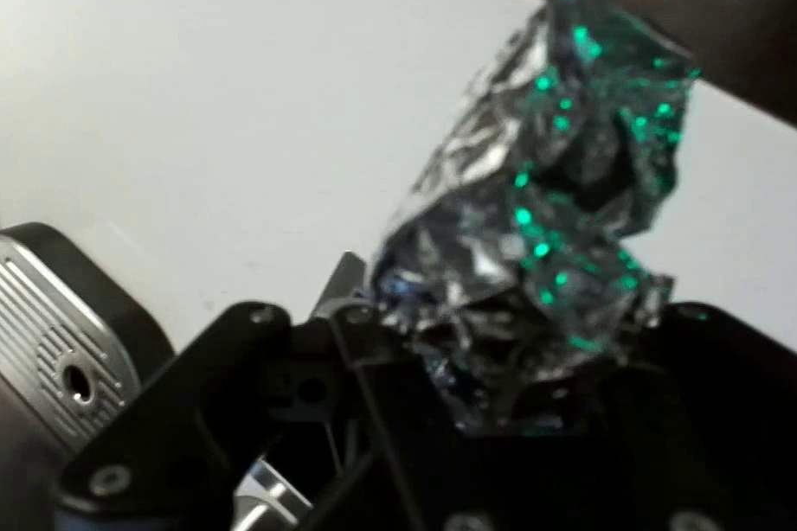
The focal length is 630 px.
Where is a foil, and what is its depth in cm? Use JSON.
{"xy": [517, 296], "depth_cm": 9.5}
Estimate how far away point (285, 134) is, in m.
0.351
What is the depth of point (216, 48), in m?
0.361
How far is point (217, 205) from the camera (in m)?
0.389
